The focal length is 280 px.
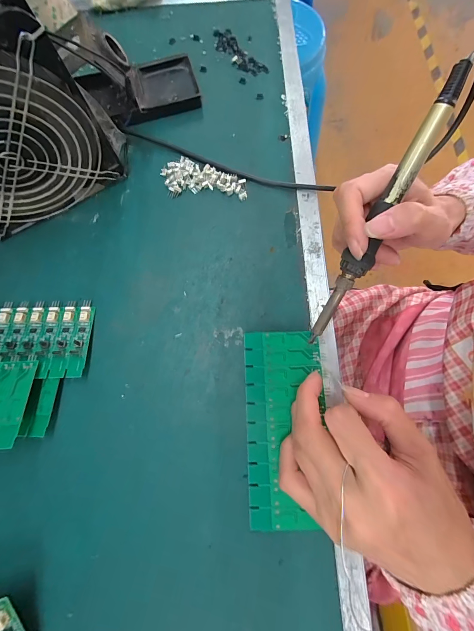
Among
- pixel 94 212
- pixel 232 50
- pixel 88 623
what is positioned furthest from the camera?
pixel 232 50

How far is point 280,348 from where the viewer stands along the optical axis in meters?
0.241

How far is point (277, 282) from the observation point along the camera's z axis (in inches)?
10.26

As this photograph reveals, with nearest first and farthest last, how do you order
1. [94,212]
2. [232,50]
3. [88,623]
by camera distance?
[88,623] → [94,212] → [232,50]

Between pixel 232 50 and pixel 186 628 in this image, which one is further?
pixel 232 50

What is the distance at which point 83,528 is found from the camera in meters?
0.227

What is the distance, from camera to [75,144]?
22.3 cm

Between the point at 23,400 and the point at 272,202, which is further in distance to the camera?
the point at 272,202

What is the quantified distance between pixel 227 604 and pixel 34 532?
14.8 centimetres

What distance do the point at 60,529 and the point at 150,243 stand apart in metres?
0.238

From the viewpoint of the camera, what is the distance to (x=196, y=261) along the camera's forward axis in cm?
26.7

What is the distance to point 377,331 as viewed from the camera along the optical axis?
1.400 feet

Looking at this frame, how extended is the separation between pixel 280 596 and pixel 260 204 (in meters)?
0.311

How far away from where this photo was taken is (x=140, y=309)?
0.257 metres

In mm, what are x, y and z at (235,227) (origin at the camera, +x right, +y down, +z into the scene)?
(-2, -90, 273)

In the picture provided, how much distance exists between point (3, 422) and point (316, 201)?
319 millimetres

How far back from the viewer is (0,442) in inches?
8.15

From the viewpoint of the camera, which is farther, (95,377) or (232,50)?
(232,50)

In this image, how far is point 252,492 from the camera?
0.726 feet

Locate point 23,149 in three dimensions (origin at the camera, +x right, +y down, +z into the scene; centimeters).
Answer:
(-16.7, -13.2, 20.5)

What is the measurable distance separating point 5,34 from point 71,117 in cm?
5.6

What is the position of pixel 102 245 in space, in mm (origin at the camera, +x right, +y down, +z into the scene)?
(-134, -72, 271)

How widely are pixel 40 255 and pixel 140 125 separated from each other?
0.178 metres
